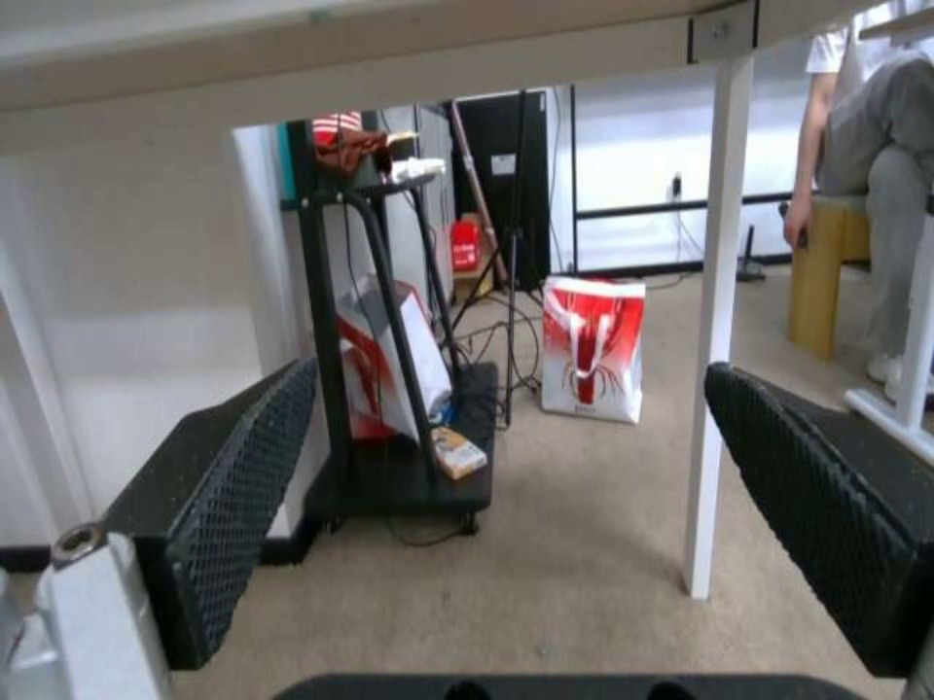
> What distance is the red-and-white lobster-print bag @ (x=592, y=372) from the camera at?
Approx. 53.5 in.
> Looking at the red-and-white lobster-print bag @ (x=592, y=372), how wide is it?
Approx. 10.7 in.
